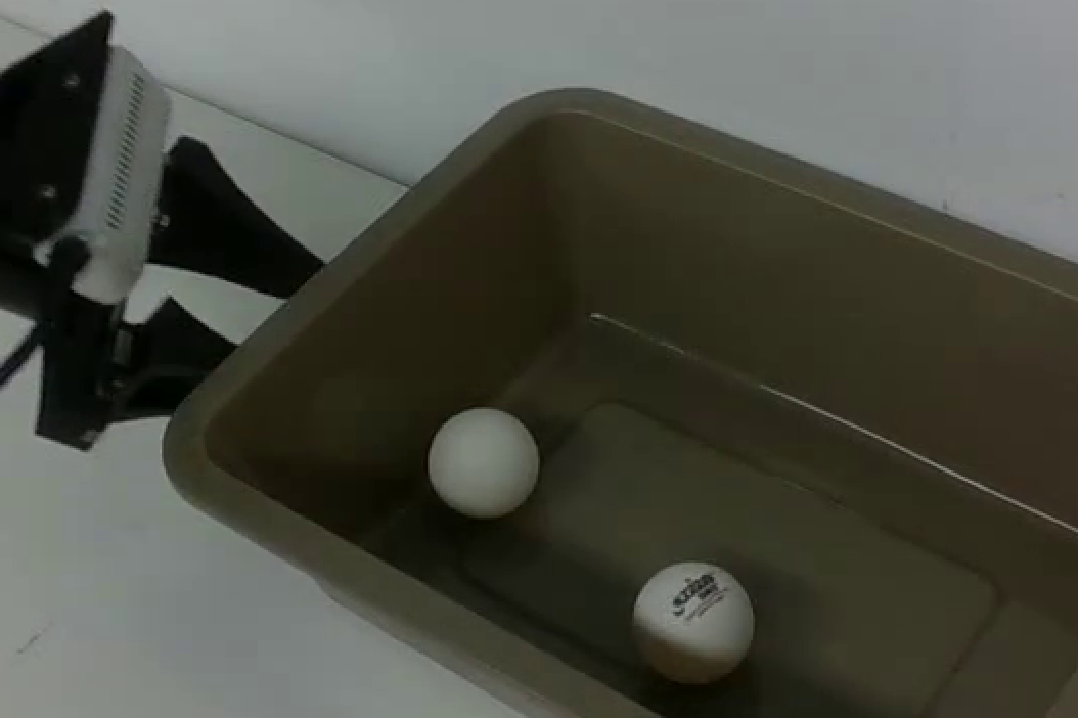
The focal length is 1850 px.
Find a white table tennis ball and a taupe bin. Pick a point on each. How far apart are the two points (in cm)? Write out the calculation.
White table tennis ball: at (479, 449), depth: about 66.4 cm
Taupe bin: at (860, 408), depth: about 69.3 cm
Gap in the image plane: about 14.2 cm
Depth gap = 69.3 - 66.4 = 2.9 cm
Total distance = sqrt(gap in the image plane^2 + depth gap^2) = sqrt(14.2^2 + 2.9^2) = 14.5 cm
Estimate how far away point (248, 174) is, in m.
0.856
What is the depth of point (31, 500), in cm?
74.0
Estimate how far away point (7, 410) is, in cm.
77.3
